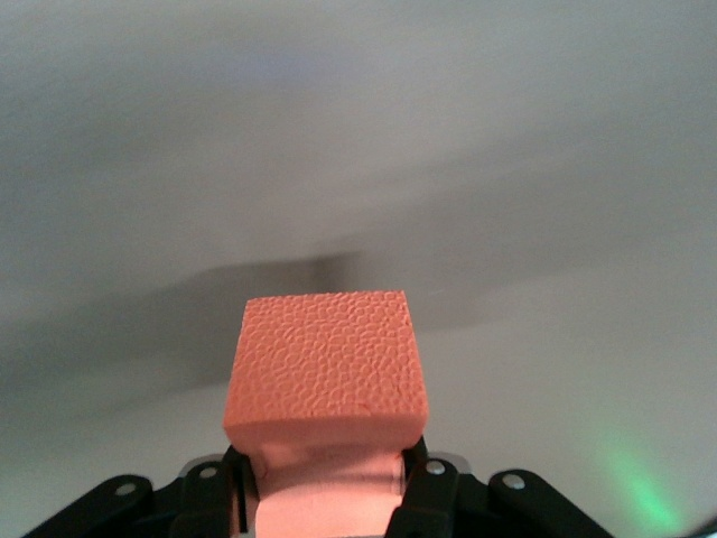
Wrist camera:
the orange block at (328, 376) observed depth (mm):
126
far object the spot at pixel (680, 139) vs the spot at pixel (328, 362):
spot at pixel (680, 139)
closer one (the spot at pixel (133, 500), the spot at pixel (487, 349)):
spot at pixel (133, 500)
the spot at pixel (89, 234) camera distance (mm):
203
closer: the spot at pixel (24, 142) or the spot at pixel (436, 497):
spot at pixel (436, 497)
